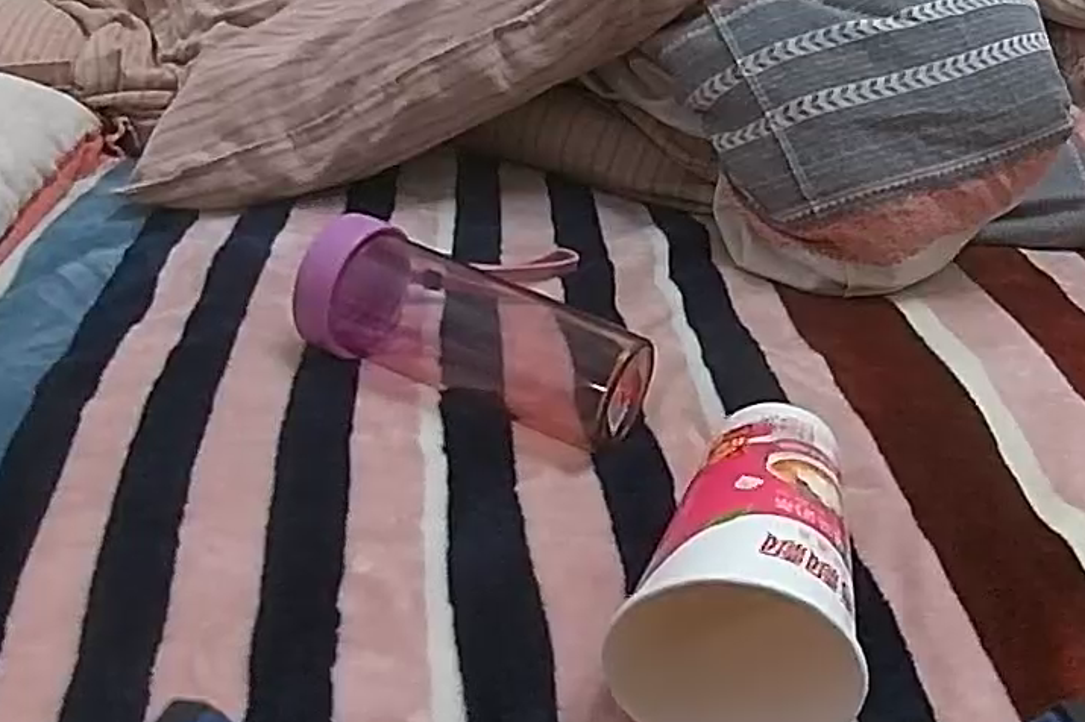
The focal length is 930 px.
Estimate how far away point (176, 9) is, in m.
0.65
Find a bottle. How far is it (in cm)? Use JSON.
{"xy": [371, 296], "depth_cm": 43.0}
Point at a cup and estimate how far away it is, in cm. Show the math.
Pixel: (732, 652)
Edges: (626, 602), (852, 571)
Apparent span = √((852 - 626)² + (602 - 571)²) = 228 px
Real span ≈ 7.1 cm
Distance from the camera = focal length × real span / apparent span = 930 × 7.1 / 228 = 29.0 cm
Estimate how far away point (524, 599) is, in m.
0.34
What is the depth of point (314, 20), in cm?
58.0
